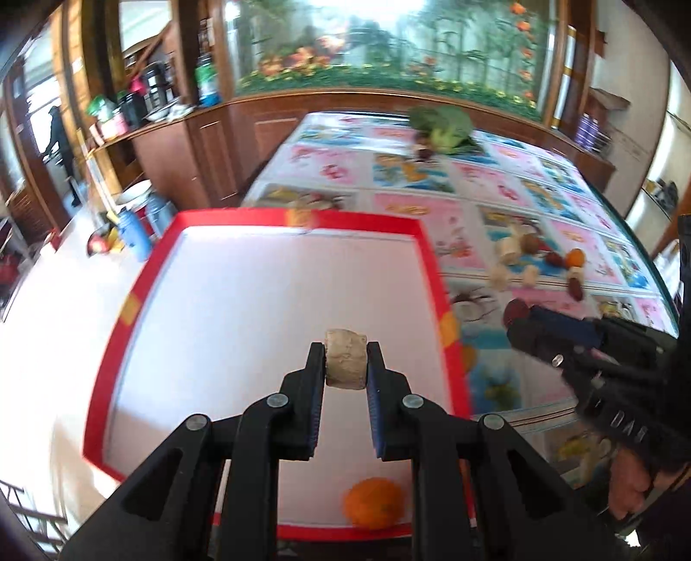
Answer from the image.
1. What is the true 3D distance from the point at (x=289, y=319) to the point at (x=318, y=175)? (Unit: mm) Just the number.
238
2. What is the true 3D distance from the point at (x=346, y=361) to the point at (x=483, y=347)? (Unit: mm) Just the number.
139
3. What is the true 3D distance from the point at (x=498, y=332) to the point at (x=179, y=409)? (Unit: mm) Just the number.
254
